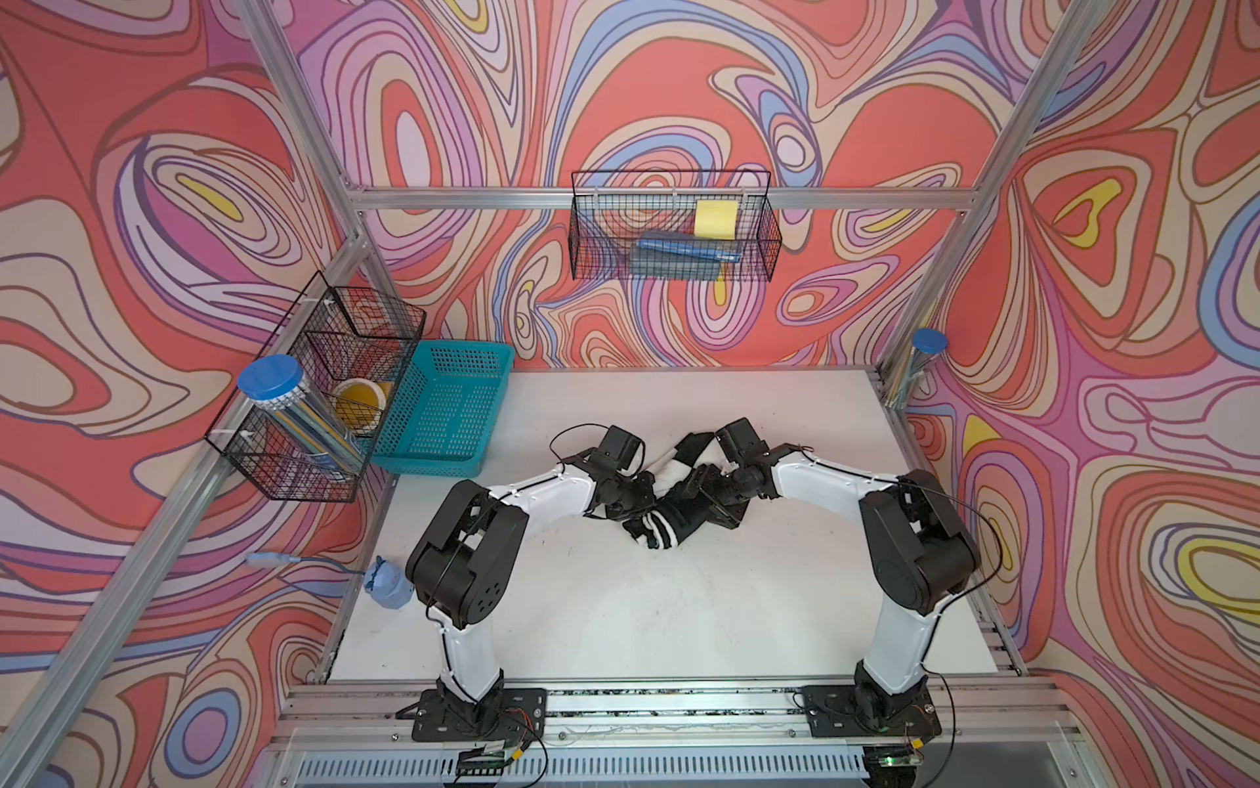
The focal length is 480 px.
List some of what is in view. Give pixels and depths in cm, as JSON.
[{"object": "aluminium rail front", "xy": [695, 716], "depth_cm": 76.2}, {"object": "blue cap tube on frame", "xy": [927, 345], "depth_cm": 103.7}, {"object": "blue lid clear jar", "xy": [274, 383], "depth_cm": 57.4}, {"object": "yellow white cup", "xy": [359, 404], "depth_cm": 71.5}, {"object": "blue pen in basket", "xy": [672, 247], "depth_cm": 89.4}, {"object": "yellow sticky note pad", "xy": [713, 219], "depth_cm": 90.9}]
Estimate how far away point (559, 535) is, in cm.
94.3
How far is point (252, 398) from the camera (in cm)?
58.3
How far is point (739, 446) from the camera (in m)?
0.784
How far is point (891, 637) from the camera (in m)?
0.592
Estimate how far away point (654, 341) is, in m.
1.206
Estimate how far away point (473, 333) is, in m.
1.179
